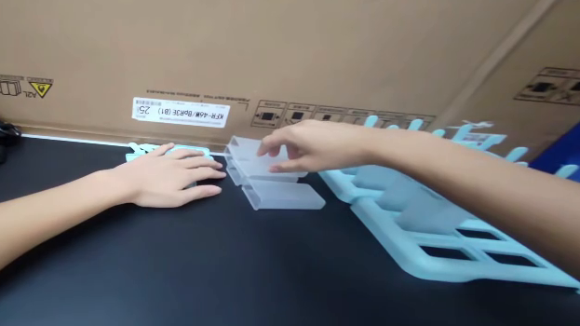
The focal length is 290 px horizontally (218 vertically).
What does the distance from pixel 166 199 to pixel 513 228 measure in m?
0.259

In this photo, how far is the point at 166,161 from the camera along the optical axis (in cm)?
34.4

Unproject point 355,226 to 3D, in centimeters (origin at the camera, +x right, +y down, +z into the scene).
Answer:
(6.6, 9.5, 41.4)

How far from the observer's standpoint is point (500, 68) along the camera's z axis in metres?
0.511

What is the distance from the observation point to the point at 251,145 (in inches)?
17.45

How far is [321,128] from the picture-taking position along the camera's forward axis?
0.354m

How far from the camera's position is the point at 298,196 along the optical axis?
40.0cm

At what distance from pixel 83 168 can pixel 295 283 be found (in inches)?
13.30

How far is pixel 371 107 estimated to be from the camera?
0.507 metres

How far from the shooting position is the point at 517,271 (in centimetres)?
38.5

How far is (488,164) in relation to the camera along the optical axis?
287 mm

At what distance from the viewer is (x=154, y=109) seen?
0.399 m

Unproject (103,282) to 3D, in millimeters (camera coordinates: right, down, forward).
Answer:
(-147, 135, 217)

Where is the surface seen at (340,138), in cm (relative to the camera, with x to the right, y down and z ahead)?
(4.4, -3.3, 33.7)

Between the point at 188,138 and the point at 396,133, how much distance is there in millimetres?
287
